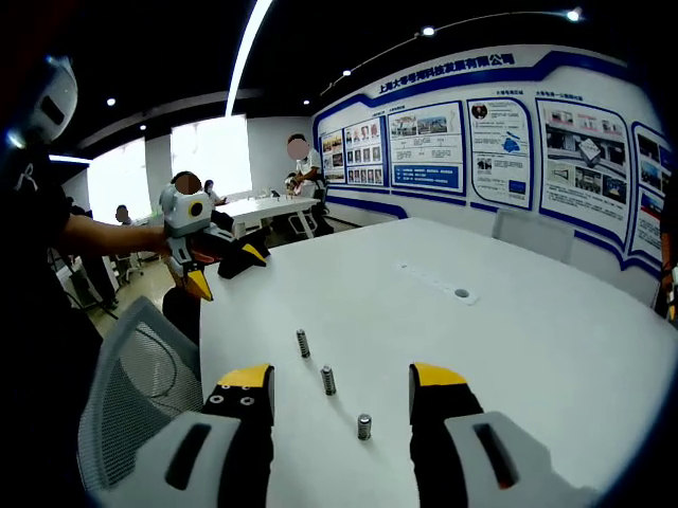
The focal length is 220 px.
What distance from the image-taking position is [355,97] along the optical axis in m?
2.916

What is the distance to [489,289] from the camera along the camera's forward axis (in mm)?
506

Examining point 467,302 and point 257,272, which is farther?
point 257,272

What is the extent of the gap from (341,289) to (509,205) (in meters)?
1.971

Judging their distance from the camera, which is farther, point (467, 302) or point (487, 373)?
point (467, 302)

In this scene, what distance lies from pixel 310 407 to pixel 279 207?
2171 mm

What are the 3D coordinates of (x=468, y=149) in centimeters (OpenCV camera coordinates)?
(127.0, -113.7, 179.0)

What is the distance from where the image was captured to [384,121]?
8.600ft

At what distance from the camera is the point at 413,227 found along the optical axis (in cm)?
110.4

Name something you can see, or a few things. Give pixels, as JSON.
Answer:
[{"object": "mesh chair", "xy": [139, 370]}]

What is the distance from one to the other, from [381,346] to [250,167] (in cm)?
464.2

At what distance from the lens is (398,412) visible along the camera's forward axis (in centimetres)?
24.7

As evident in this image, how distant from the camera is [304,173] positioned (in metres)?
2.696

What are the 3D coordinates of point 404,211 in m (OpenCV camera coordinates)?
(0.830, -0.694, 2.901)

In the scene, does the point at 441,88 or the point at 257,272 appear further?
the point at 441,88

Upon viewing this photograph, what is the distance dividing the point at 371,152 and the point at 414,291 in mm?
3092

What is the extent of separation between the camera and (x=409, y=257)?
28.90 inches

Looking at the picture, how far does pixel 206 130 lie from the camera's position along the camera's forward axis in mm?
3282
